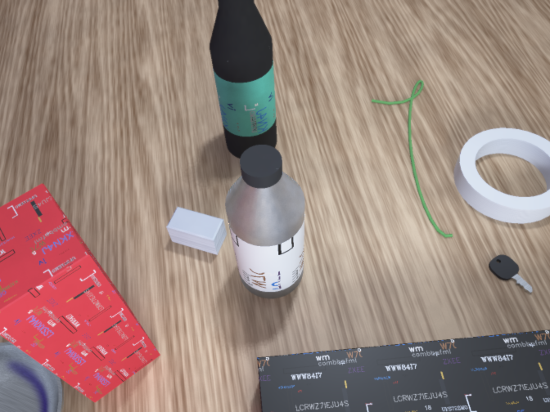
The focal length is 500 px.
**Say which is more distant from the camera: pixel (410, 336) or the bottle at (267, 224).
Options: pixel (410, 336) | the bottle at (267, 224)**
pixel (410, 336)

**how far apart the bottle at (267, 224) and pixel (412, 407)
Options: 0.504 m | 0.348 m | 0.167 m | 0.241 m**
0.167 m

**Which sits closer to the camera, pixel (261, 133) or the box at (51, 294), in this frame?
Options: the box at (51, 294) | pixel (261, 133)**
the box at (51, 294)

